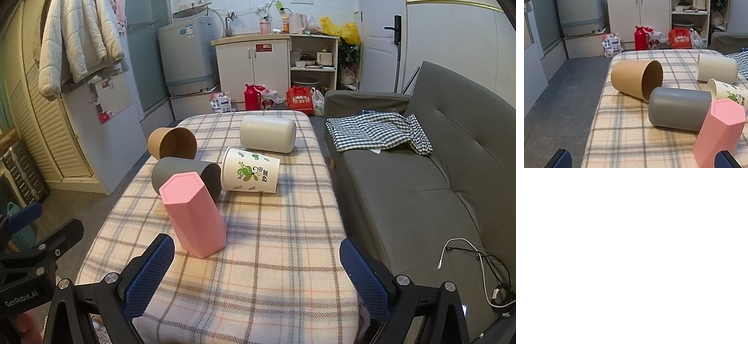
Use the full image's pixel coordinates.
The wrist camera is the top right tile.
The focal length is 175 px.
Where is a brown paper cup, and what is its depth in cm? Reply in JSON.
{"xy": [635, 79], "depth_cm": 33.5}
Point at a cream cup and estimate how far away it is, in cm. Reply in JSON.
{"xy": [717, 70], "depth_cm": 39.1}
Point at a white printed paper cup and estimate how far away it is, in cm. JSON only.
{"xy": [729, 93], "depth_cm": 29.4}
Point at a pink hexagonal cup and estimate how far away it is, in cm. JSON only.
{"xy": [718, 134], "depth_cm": 19.9}
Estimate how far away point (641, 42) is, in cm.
167.9
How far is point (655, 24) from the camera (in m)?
1.856
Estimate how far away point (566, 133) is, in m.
1.018
